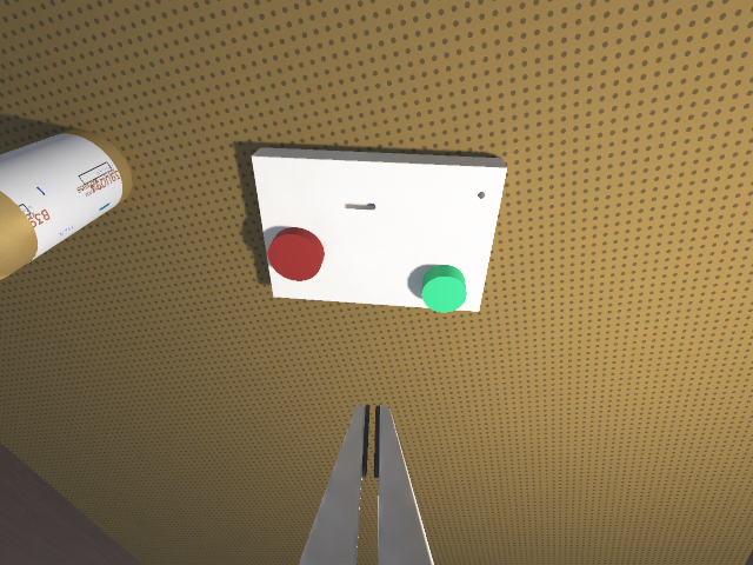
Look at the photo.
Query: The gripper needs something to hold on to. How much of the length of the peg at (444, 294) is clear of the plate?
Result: 2 cm.
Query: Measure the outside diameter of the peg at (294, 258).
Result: 5 cm.
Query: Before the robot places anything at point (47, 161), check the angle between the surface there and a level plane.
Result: 90°.
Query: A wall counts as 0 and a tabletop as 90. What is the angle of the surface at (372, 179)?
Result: 90°.
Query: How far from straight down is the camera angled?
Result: 35°.
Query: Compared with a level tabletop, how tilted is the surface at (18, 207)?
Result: 89°.
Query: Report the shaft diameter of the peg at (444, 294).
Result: 4 cm.
